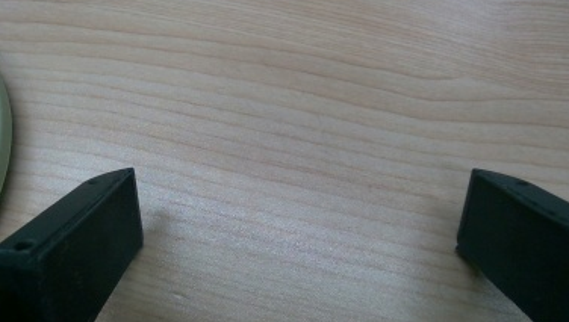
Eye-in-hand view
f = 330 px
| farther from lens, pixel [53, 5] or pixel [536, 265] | pixel [53, 5] |
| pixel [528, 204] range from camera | 7 cm |
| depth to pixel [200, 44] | 13 cm |
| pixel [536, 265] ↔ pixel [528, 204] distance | 1 cm |
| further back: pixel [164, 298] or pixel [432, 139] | pixel [432, 139] |
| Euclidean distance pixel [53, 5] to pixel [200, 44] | 7 cm |
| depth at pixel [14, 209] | 10 cm |
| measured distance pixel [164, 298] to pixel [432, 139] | 10 cm |
